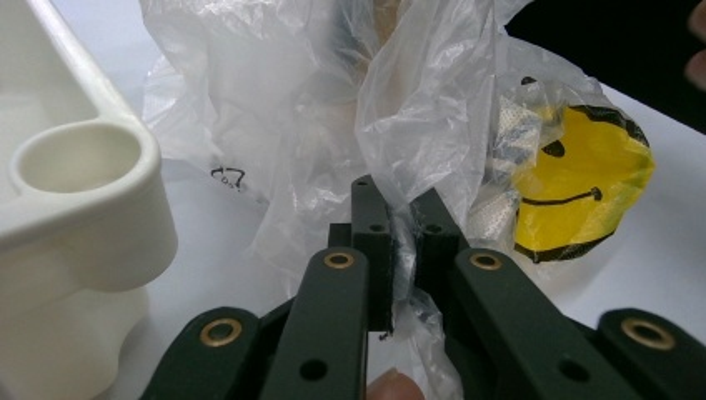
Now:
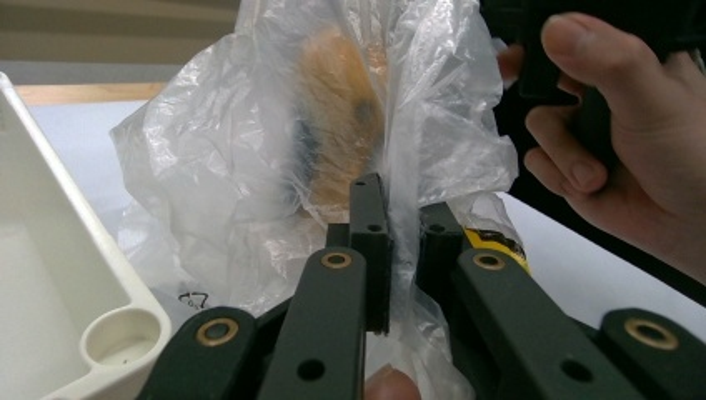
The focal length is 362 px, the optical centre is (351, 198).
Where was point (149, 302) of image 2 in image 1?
[126, 119]
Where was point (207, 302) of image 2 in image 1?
[243, 181]
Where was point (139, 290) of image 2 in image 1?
[113, 104]
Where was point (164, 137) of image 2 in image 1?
out of view
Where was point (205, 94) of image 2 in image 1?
out of view
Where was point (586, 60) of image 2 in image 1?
out of view
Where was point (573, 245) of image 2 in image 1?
[689, 141]
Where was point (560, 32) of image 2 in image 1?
out of view
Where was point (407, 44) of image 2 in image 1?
out of view
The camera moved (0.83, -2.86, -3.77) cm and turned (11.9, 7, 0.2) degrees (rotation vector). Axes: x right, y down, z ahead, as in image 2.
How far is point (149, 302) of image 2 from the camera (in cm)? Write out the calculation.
Match in image 1: (126, 119)
Lens distortion: small
With the camera's turn undone = (126, 119) rotated by (-11.9, -7, -0.2) degrees = (66, 193)
Parallax in y = 193 - 302 = -109 px
Pixels from centre = 193 - 198 = -5 px
Depth = (focal length * move down - pixels from centre * move ahead) / parallax = (362 * (-2.86) - (-5) * (-3.77)) / (-109) = (-1035.32 - 18.85) / (-109) = -1054.17 / (-109) = 9.7 cm
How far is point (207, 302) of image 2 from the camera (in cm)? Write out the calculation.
Match in image 1: (243, 181)
Lens distortion: small
With the camera's turn undone = (243, 181) rotated by (-11.9, -7, -0.2) degrees = (191, 258)
Parallax in y = 258 - 302 = -44 px
Pixels from centre = 258 - 198 = 60 px
Depth = (focal length * move down - pixels from centre * move ahead) / parallax = (362 * (-2.86) - 60 * (-3.77)) / (-44) = (-1035.32 - (-226.2)) / (-44) = -809.12 / (-44) = 18.4 cm
